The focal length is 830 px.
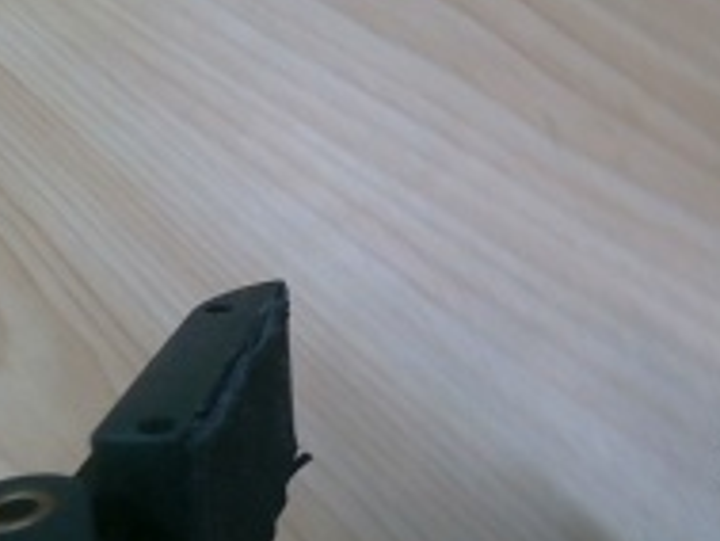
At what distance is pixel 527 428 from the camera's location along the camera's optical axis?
5.22 inches

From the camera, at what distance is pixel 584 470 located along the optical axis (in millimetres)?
129

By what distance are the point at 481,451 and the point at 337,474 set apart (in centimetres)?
2.3

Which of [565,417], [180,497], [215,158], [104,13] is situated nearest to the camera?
[180,497]

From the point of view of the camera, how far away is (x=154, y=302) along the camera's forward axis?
0.146 m

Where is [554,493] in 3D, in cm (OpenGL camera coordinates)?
(3.1, -3.5, -12.7)

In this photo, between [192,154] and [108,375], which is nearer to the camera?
[108,375]

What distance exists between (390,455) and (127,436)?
6.8 cm

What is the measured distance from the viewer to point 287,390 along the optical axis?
0.319ft

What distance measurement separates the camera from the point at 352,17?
0.182m

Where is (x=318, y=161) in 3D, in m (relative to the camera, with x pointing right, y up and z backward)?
(-0.008, 0.021, -0.162)

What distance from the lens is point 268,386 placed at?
8.9cm

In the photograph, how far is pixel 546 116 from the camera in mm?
167

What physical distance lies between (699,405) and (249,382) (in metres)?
0.086

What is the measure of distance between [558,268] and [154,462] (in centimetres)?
9.8

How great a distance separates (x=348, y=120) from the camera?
167mm

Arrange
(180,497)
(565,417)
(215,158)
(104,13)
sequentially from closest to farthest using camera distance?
(180,497), (565,417), (215,158), (104,13)

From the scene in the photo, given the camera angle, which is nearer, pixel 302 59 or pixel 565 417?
pixel 565 417

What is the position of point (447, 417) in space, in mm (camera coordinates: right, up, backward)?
(15, -24, -134)

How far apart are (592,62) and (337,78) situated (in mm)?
55

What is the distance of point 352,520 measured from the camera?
126 mm

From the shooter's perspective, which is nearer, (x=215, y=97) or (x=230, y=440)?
(x=230, y=440)

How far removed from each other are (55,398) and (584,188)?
10.1 cm
